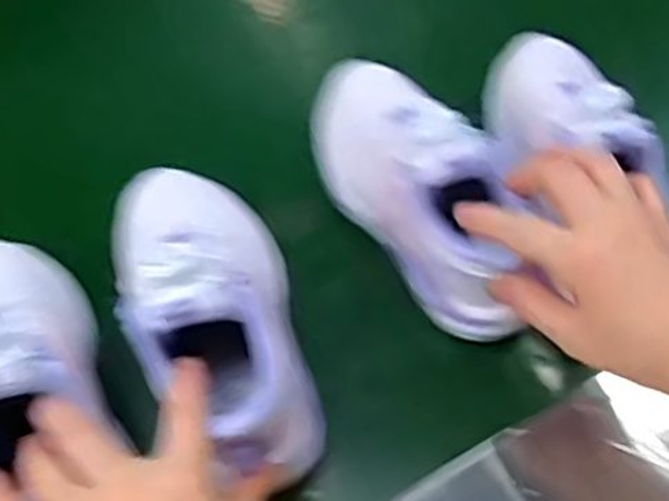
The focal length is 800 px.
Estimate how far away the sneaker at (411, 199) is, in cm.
48.2
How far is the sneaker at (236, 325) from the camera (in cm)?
43.7
